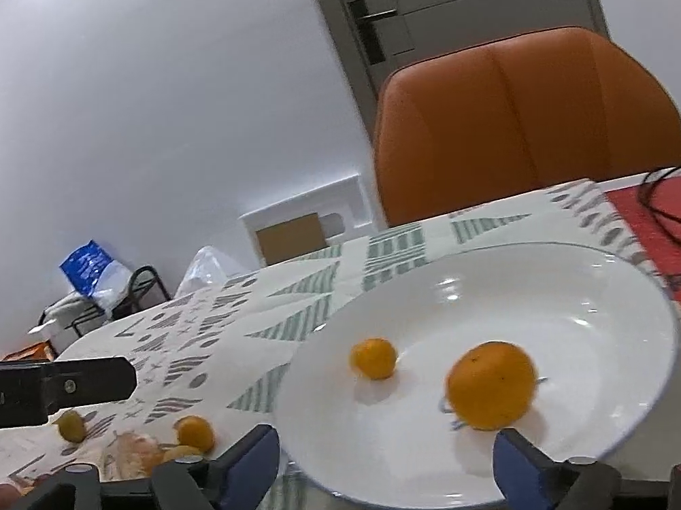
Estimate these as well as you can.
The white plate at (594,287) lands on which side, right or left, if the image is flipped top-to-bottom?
Right

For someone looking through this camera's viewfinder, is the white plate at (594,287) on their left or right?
Right

